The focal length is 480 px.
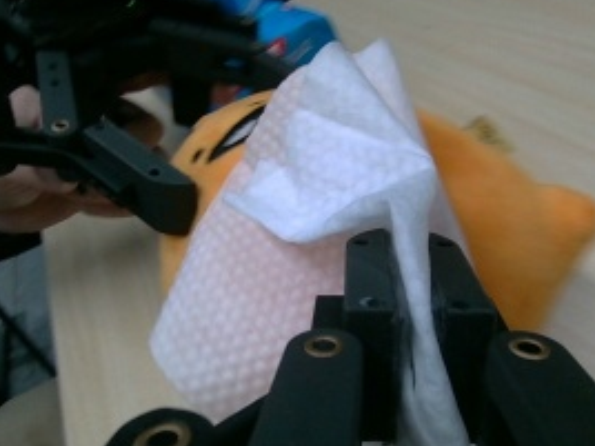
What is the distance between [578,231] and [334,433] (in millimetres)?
110

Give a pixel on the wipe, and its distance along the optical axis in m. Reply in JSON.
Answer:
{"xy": [303, 223], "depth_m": 0.103}

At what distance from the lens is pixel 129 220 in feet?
1.121

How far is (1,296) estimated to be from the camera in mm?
1551

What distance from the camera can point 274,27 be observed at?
308mm

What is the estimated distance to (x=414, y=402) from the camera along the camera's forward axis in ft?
0.243

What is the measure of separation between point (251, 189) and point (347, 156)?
3.0 centimetres

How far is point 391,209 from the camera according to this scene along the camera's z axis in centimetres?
9.6

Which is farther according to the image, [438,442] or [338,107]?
[338,107]

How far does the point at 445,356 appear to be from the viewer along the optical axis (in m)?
0.074

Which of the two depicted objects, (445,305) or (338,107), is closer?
(445,305)

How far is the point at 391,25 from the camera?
43.0cm

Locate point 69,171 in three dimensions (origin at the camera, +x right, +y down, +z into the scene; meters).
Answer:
(-0.076, -0.017, 0.173)

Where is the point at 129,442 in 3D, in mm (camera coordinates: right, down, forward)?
(-18, 24, 55)

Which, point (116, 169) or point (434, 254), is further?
point (116, 169)

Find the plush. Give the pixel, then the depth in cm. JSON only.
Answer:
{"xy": [513, 234], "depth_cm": 12.4}

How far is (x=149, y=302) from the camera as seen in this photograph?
0.274 m

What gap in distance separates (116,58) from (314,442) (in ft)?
0.661

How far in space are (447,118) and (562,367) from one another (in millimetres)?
261
